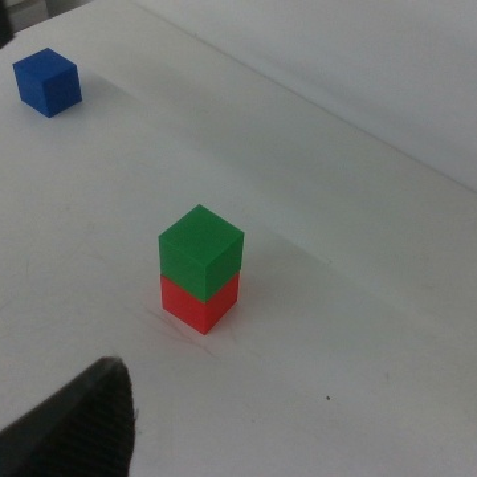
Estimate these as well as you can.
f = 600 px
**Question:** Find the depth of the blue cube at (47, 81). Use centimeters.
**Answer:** Approximately 66.4 cm.

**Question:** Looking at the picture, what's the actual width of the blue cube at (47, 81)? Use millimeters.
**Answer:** Around 75 mm across.

